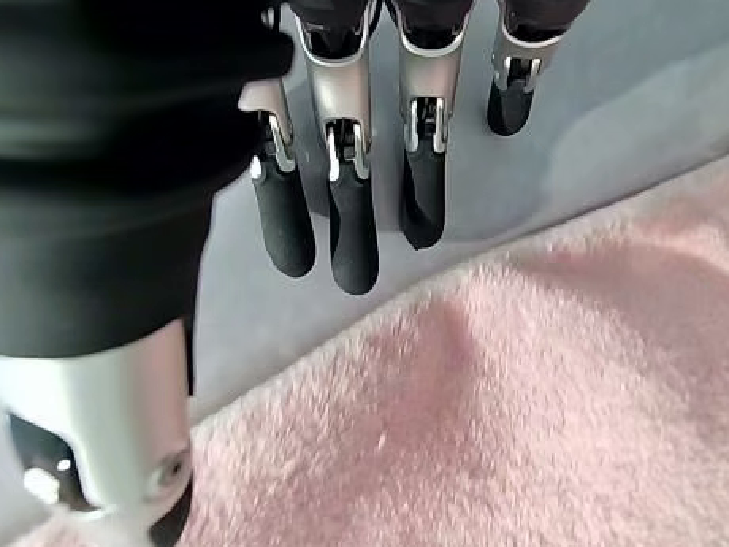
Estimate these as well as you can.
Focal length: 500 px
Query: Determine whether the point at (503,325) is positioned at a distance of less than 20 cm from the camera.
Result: Yes
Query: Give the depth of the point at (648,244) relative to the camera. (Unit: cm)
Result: 18.6 cm
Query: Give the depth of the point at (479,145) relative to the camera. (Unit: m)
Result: 0.181 m
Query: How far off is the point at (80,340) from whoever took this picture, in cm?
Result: 6.4 cm
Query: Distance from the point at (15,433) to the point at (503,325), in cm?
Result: 13.8 cm
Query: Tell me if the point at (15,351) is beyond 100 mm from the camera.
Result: No
